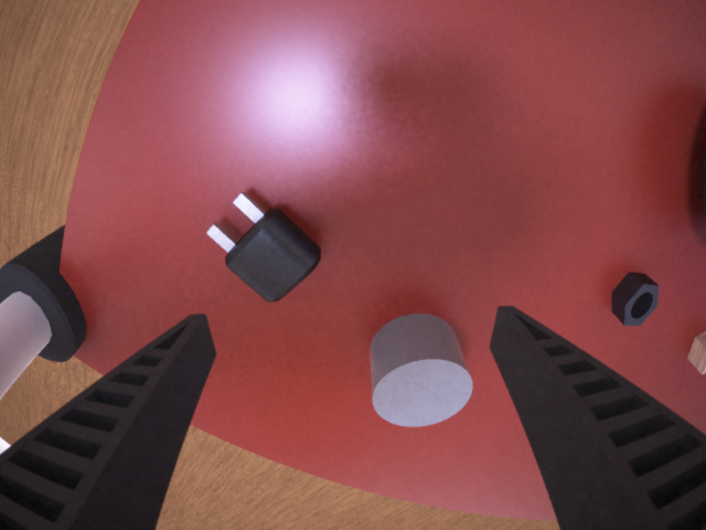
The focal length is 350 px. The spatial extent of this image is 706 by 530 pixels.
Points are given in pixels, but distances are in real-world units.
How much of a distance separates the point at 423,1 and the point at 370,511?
9.120ft

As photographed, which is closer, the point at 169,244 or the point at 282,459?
the point at 169,244

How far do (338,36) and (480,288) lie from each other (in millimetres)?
151

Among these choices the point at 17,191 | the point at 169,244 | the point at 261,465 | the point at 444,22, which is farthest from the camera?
the point at 261,465

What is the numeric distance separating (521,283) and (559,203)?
0.051 m

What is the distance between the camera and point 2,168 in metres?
0.999

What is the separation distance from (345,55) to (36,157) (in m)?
1.597

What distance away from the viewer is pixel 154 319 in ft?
0.670

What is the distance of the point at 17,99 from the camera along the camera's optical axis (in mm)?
873

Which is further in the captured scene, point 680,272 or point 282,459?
point 282,459

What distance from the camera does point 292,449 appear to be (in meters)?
0.265

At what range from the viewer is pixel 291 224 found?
0.530ft

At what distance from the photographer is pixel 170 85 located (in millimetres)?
141

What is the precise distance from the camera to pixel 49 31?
770 millimetres

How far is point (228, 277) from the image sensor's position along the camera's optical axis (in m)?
0.189

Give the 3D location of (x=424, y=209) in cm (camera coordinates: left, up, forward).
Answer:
(-3.5, 2.8, 17.2)

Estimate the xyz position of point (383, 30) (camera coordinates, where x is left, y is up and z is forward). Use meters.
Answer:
(-0.014, 0.104, 0.133)

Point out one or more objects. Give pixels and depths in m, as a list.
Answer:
- nut [630, 294]: 0.179 m
- plug [268, 251]: 0.157 m
- cylinder [418, 371]: 0.169 m
